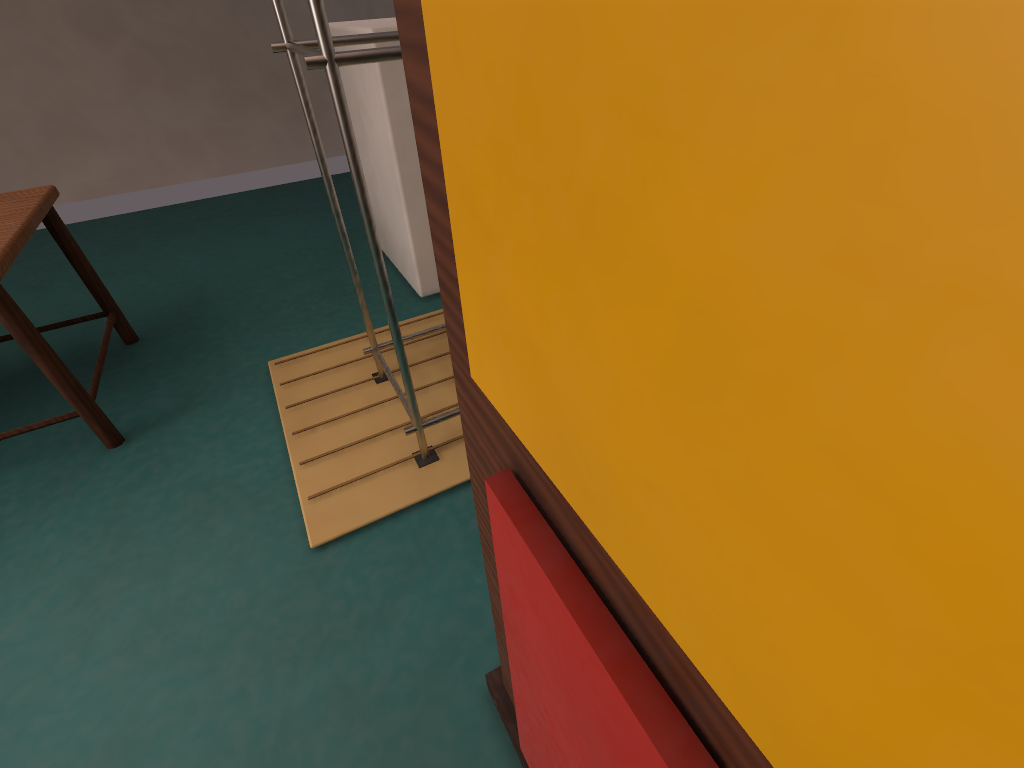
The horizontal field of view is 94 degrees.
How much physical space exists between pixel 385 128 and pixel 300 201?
2390 mm

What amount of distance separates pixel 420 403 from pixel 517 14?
190.3 cm

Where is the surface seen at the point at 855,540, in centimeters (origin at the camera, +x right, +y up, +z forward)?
(8.1, -3.7, 11.4)

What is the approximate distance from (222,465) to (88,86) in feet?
14.801

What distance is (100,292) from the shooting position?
7.704ft

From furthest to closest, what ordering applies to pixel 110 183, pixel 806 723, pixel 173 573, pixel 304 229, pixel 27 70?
pixel 110 183, pixel 27 70, pixel 304 229, pixel 173 573, pixel 806 723

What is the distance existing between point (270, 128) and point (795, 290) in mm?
6044

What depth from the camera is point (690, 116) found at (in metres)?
0.115

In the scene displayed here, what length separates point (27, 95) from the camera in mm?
4028

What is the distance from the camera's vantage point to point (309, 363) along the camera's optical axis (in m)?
2.277

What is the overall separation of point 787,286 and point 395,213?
2.743 metres

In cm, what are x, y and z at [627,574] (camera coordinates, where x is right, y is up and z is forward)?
(5.6, -9.3, 23.4)

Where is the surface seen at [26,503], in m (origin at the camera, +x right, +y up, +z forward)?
(-1.752, -0.431, 1.736)

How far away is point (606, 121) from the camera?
141 mm

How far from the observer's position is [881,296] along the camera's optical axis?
0.091 m

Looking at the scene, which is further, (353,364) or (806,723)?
(353,364)

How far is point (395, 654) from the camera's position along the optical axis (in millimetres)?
1275

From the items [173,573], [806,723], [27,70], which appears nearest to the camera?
[806,723]

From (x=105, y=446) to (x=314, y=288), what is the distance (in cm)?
135.9

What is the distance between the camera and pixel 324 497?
1.658 meters

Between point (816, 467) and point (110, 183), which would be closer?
point (816, 467)

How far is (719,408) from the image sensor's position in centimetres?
13.9
